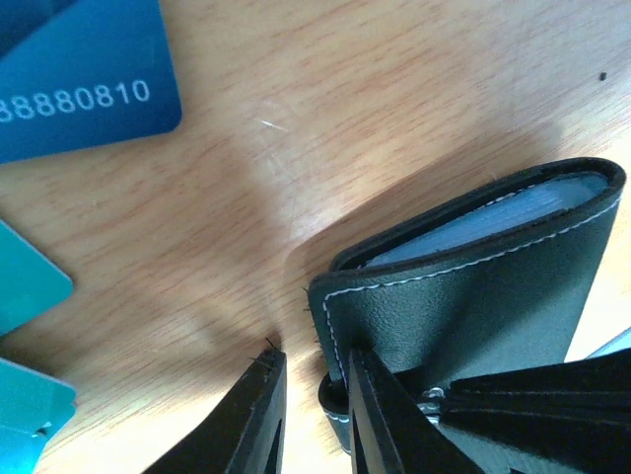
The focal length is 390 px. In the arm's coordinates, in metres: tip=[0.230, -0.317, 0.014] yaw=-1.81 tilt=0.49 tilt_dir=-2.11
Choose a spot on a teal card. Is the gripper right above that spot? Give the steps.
Teal card: at (34, 285)
Spot straight below the gripper: (304, 353)
Offset right in the picture: about -0.046 m
Offset up in the picture: about 0.042 m
Picture right, in the arm's axes = (cos(yaw), sin(yaw)) = (cos(-1.81), sin(-1.81)) = (-0.237, -0.972)
Picture up, in the arm's axes = (-sin(yaw), cos(yaw)) = (0.972, -0.237)
Move = offset right * picture right + offset up * picture up = -0.046 * (-0.237, -0.972) + 0.042 * (0.972, -0.237) = (0.052, 0.035) m
Target = tip + move = (0.230, -0.317) + (0.052, 0.035) = (0.282, -0.282) m
Length of the move = sqrt(0.052^2 + 0.035^2) = 0.063 m
Lined up (within 0.02 m)? 0.063 >= 0.02, so no
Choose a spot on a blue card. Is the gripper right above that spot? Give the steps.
Blue card: at (89, 76)
Spot straight below the gripper: (304, 353)
Offset right in the picture: about -0.030 m
Offset up in the picture: about 0.071 m
Picture right, in the arm's axes = (cos(yaw), sin(yaw)) = (cos(-1.81), sin(-1.81)) = (-0.237, -0.972)
Picture up, in the arm's axes = (-sin(yaw), cos(yaw)) = (0.972, -0.237)
Move = offset right * picture right + offset up * picture up = -0.030 * (-0.237, -0.972) + 0.071 * (0.972, -0.237) = (0.076, 0.012) m
Target = tip + move = (0.230, -0.317) + (0.076, 0.012) = (0.306, -0.305) m
Length of the move = sqrt(0.076^2 + 0.012^2) = 0.077 m
Lined up (within 0.02 m)? 0.077 >= 0.02, so no
